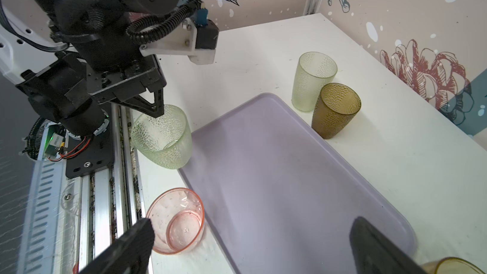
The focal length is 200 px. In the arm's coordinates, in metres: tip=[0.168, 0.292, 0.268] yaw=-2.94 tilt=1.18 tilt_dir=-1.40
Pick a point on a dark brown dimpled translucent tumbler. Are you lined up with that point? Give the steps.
Dark brown dimpled translucent tumbler: pixel (339, 114)
Going straight down, the gripper lands at: (237, 273)
Error right in the image ≈ 0.171 m
Error up in the image ≈ 0.206 m
Image right, in the arm's axes = (cos(yaw), sin(yaw)) = (cos(-2.94), sin(-2.94)) = (-0.980, -0.200)
Image up, in the arm's axes = (-sin(yaw), cos(yaw)) = (0.200, -0.980)
Move = error right * image right + error up * image up = 0.171 * (-0.980, -0.200) + 0.206 * (0.200, -0.980) = (-0.126, -0.236) m
Target = tip + move = (0.168, 0.292) + (-0.126, -0.236) = (0.042, 0.056) m
Length of the move = sqrt((-0.126)^2 + (-0.236)^2) = 0.268 m
Lined up (within 0.02 m)? 0.268 >= 0.02, so no
